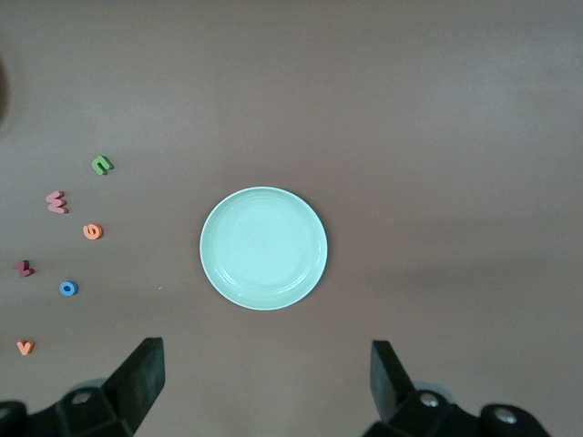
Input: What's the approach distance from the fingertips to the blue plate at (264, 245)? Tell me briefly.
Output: 40.1 cm or so.
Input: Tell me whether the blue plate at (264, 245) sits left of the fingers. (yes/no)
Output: Yes
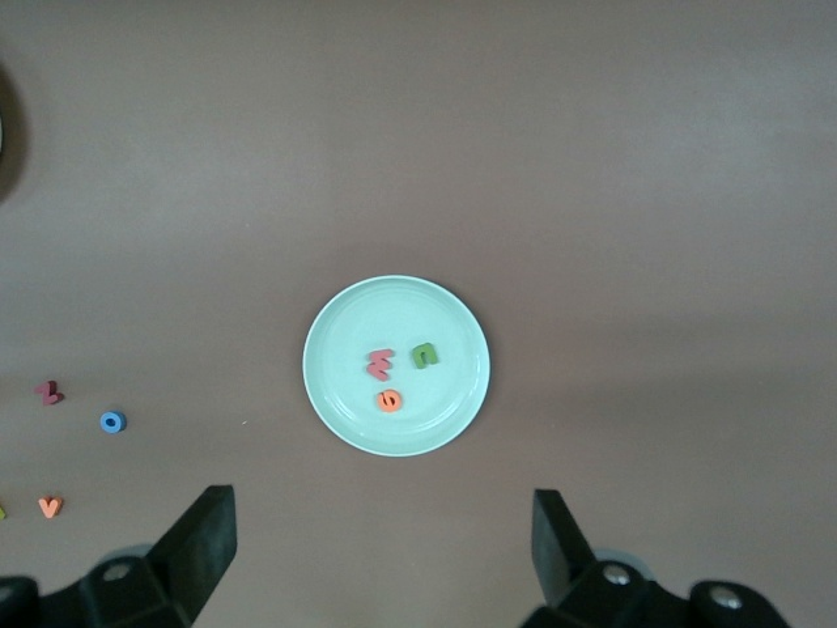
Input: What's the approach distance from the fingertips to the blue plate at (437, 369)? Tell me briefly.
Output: 38.6 cm or so.
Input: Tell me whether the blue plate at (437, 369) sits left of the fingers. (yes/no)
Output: No
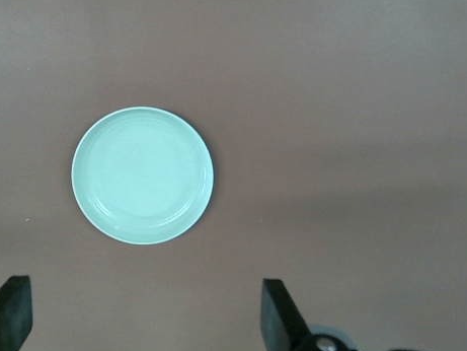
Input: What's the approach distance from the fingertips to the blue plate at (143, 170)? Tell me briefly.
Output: 40.2 cm or so.
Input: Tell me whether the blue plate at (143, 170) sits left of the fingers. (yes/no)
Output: Yes
